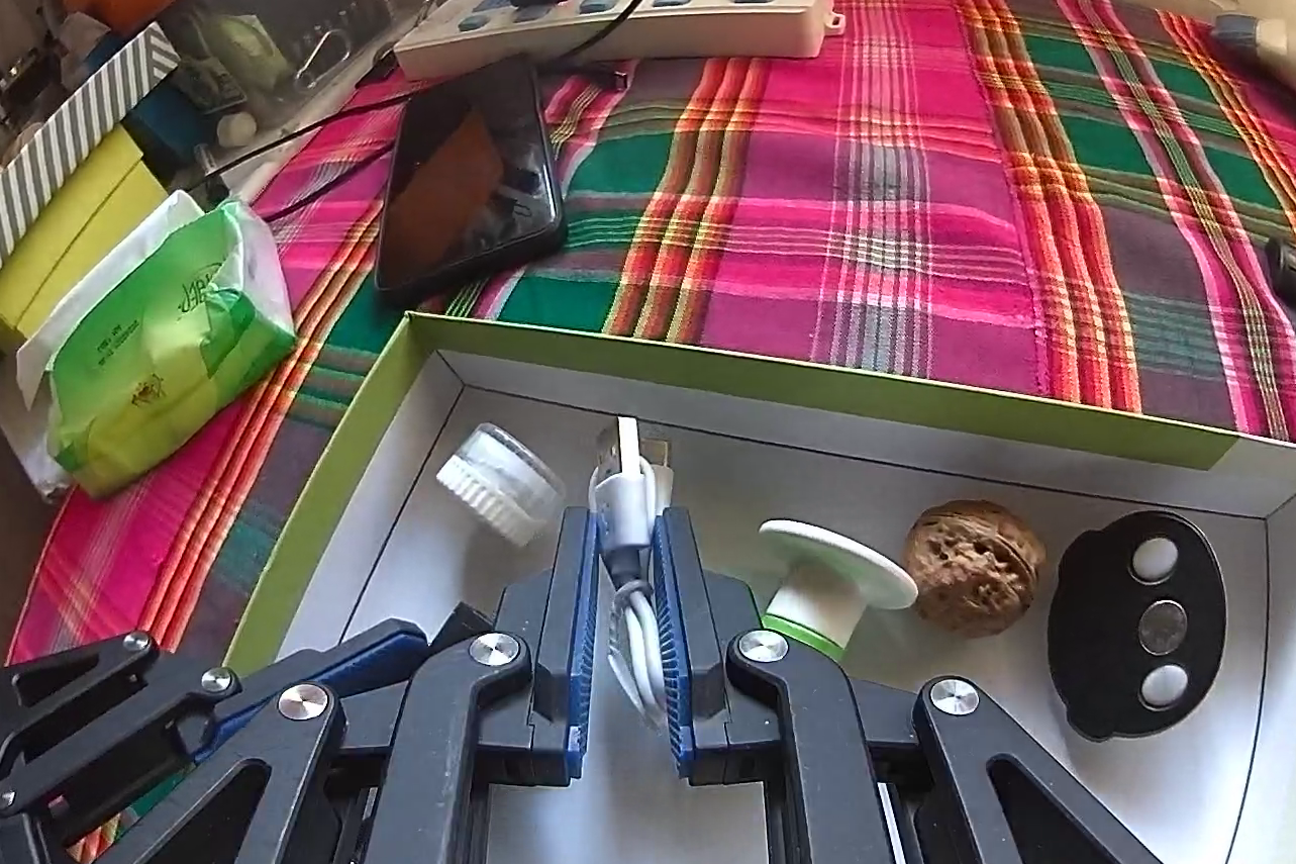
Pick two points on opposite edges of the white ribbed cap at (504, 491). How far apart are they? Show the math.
True size ≈ 1.9 cm
Edges: (479, 520), (536, 456)
Apparent size = √((536 - 479)² + (520 - 456)²) = 86 px
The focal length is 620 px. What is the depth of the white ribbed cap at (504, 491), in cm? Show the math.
Distance from the camera = focal length · true size / apparent size = 620 · 1.9 / 86 = 13.7 cm
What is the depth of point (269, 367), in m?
0.22
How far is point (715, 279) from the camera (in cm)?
18.2
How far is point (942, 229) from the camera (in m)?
0.17
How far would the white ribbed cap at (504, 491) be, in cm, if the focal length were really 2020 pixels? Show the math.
Distance from the camera = focal length · true size / apparent size = 2020 · 1.9 / 86 = 44.6 cm
